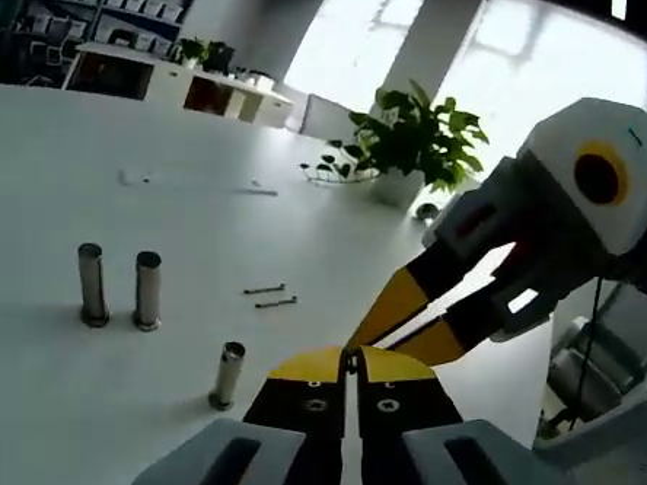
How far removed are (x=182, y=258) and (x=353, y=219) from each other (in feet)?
1.30

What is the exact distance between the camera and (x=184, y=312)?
0.25 meters

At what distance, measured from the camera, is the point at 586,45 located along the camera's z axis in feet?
4.85

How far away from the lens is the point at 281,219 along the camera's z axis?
498mm

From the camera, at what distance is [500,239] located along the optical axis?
0.13 m

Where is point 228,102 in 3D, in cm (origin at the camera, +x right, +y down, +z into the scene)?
(-112.7, -158.1, 318.3)

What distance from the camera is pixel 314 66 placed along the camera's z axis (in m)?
3.66

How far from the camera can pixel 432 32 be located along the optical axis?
7.763ft

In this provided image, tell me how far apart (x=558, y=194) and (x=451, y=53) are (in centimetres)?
294.3

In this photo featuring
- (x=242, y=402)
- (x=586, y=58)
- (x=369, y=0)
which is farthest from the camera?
(x=369, y=0)

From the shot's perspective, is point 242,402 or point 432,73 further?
point 432,73

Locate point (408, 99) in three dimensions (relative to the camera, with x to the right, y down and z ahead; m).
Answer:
(0.233, -0.392, 0.763)

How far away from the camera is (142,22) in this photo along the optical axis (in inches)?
124.09

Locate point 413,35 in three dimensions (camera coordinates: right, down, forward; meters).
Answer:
(0.879, -2.067, 2.502)

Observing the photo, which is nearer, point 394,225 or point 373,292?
point 373,292

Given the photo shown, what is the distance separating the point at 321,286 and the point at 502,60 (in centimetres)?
283.0

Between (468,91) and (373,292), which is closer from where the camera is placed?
(373,292)

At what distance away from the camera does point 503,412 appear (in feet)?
0.89

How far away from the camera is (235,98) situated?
316.3 centimetres

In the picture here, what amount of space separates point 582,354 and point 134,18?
6.01 meters

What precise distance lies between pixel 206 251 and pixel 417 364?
0.30m

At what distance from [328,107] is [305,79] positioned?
2547mm

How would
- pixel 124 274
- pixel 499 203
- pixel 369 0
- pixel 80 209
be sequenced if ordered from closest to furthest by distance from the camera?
pixel 499 203 → pixel 124 274 → pixel 80 209 → pixel 369 0
